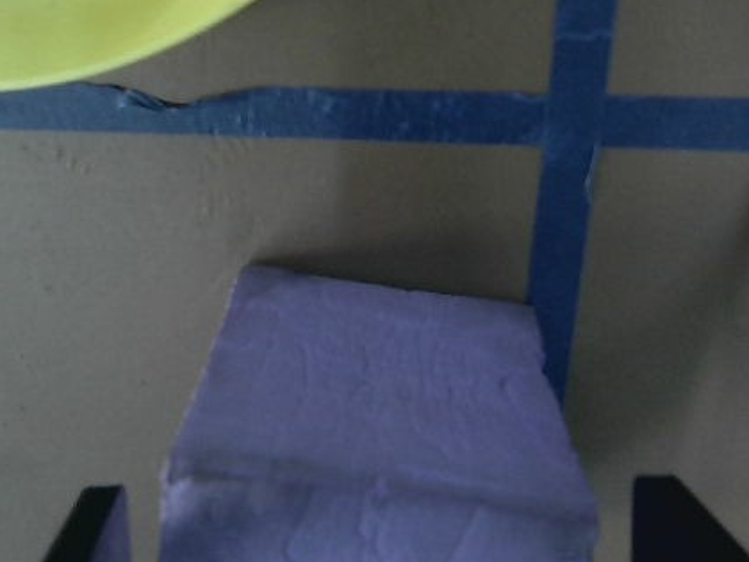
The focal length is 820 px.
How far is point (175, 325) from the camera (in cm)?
17.4
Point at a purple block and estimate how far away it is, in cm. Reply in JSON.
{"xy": [373, 468], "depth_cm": 11.5}
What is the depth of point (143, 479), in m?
0.192
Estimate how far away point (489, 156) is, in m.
0.151
